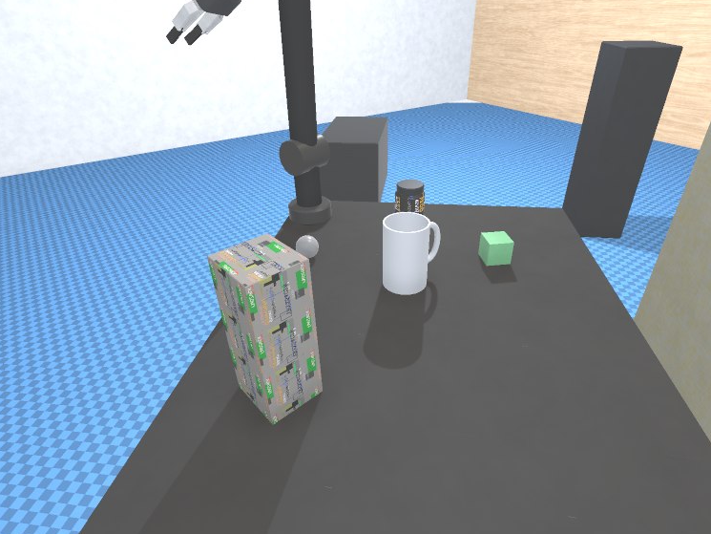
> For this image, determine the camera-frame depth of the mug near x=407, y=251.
651 mm
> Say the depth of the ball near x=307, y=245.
776 mm
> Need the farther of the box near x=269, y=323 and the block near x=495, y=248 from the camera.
The block
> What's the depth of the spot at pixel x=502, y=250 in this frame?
746 mm
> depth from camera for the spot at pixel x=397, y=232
638 mm
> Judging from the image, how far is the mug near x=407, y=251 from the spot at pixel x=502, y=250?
204 mm
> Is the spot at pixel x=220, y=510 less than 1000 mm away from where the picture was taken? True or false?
True
